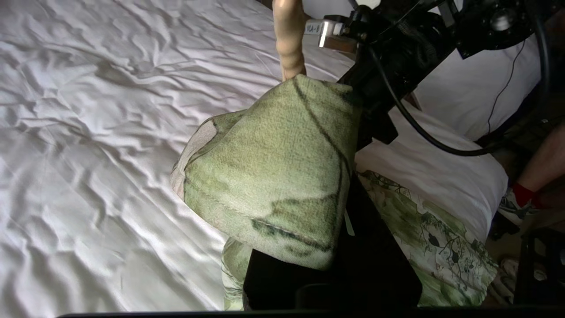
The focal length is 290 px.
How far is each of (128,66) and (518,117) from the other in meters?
1.33

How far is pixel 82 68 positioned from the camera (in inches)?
20.01

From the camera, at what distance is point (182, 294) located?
34.5 cm

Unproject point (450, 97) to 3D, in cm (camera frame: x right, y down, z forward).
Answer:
(62.2, -24.8, 105.6)

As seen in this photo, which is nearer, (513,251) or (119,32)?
(119,32)

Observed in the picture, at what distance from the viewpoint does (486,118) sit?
1.05 m

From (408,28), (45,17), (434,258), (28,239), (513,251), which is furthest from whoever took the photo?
(513,251)

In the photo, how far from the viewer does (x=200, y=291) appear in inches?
13.74

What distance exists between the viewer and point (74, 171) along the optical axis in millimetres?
400

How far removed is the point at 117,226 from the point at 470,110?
3.825 feet

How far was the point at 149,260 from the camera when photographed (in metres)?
0.36

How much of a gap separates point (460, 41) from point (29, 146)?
55.9cm

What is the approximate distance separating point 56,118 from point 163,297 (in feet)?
1.10

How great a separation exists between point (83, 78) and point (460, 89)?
1129 millimetres

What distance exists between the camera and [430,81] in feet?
3.54

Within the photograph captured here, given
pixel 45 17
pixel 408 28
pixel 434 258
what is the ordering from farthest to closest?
pixel 45 17 > pixel 434 258 > pixel 408 28

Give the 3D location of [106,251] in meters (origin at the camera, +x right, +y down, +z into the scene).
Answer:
(-0.220, 0.109, 0.356)

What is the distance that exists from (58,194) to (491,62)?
1.22 meters

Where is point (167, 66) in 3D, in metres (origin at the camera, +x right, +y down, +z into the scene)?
(-0.228, -0.192, 0.562)

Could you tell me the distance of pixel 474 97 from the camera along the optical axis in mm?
1019

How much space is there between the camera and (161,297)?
34.0 centimetres

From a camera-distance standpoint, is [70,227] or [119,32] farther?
[119,32]

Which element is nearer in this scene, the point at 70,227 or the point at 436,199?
the point at 70,227
